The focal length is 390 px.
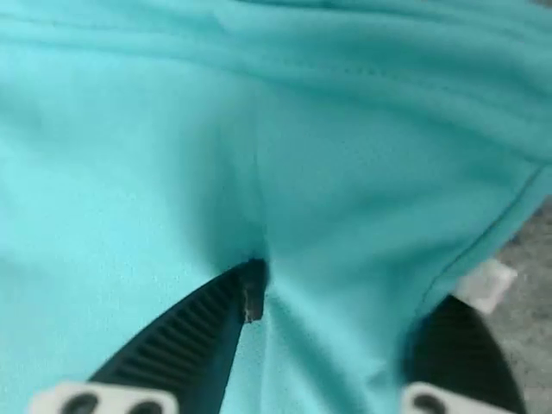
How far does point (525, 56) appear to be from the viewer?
8.8 centimetres

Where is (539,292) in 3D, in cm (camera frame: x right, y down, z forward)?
(7.3, 2.4, 11.1)

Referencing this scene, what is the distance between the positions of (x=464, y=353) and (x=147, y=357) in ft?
0.228

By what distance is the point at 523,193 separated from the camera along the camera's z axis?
0.096m

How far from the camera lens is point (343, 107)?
0.101 m

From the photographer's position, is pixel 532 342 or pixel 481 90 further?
pixel 532 342

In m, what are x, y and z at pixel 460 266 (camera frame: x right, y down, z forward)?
(0.047, 0.016, 0.104)

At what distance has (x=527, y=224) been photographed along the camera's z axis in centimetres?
10.2

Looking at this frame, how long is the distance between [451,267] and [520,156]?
0.107 ft

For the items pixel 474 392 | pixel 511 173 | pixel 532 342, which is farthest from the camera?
pixel 532 342

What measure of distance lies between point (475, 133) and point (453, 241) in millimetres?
28

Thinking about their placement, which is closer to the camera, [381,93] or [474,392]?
[474,392]

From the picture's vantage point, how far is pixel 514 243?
0.345 ft

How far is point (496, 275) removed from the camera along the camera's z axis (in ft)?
0.360

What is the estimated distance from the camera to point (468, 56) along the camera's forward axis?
9.0 centimetres

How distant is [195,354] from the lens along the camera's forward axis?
0.089m

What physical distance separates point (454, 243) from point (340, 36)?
0.197 ft

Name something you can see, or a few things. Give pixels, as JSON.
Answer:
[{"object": "teal shirt", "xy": [154, 147]}]
